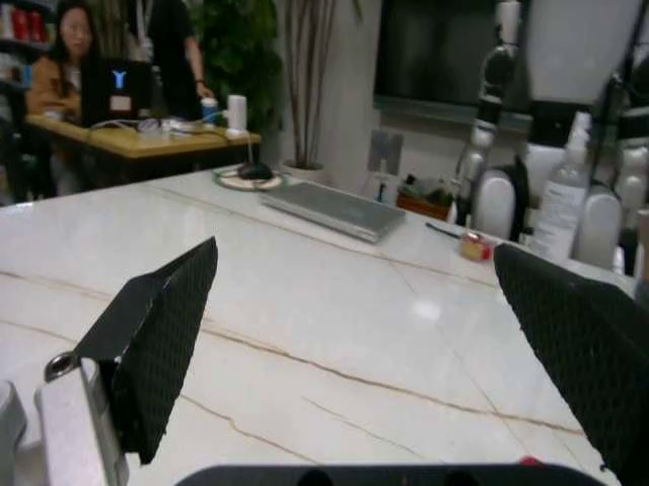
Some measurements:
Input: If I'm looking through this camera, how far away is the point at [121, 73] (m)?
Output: Maybe 1.621m.
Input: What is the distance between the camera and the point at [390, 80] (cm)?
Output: Approximately 230.7cm.
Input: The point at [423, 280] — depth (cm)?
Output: That's 54.7cm.
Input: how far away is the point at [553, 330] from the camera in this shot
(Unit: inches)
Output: Estimated at 3.6in.
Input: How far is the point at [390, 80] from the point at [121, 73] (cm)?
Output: Somewhere around 165.3cm.
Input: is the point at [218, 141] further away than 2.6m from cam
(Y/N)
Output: N.
